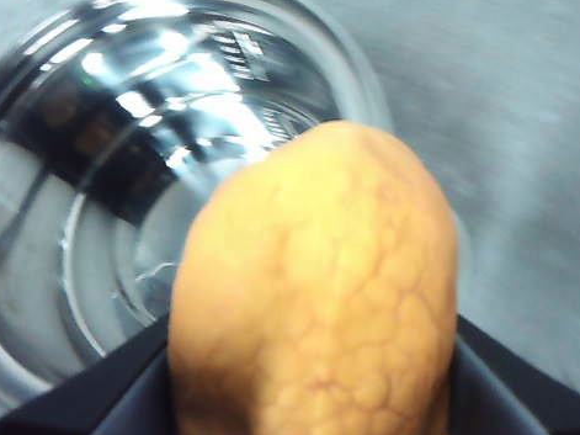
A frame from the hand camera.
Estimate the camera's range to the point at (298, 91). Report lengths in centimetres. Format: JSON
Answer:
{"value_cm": 31.1}
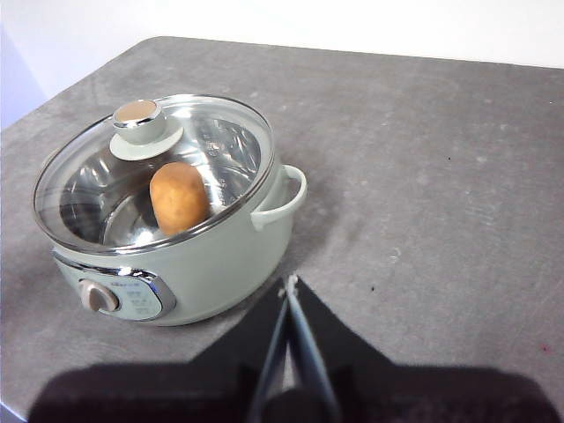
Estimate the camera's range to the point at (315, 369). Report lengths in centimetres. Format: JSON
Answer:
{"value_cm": 8.4}
